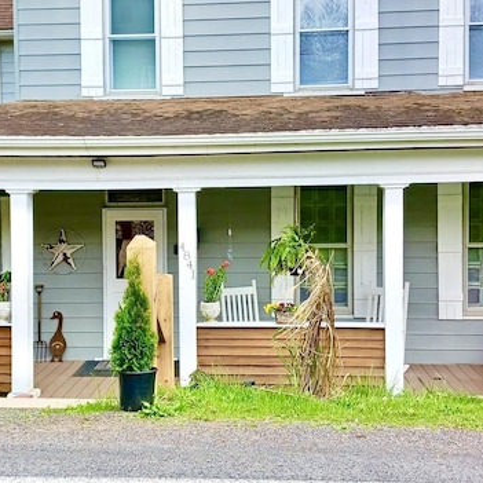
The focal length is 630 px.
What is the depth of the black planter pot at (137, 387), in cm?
491.4
